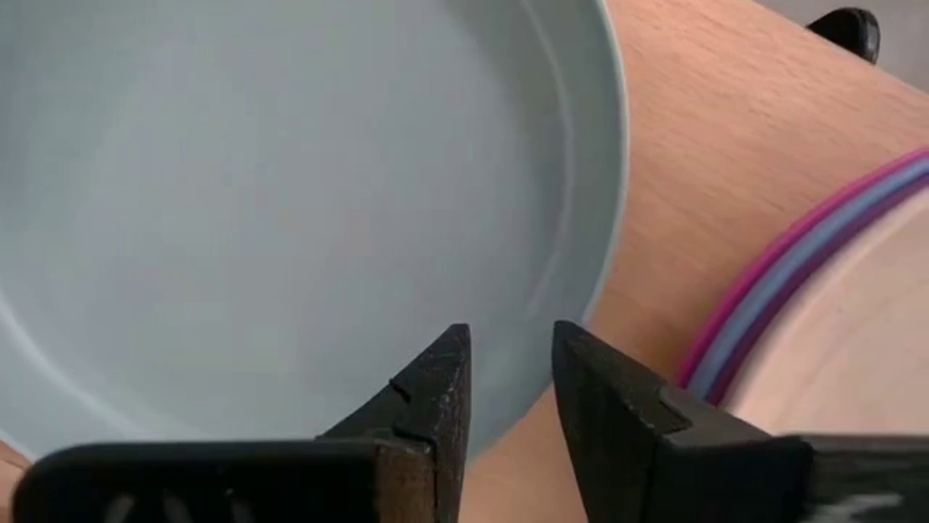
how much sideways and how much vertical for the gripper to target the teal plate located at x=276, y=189 6.6 centimetres to the left; 2.9 centimetres up
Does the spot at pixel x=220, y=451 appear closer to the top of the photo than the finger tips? no
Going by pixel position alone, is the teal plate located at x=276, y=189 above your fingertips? yes
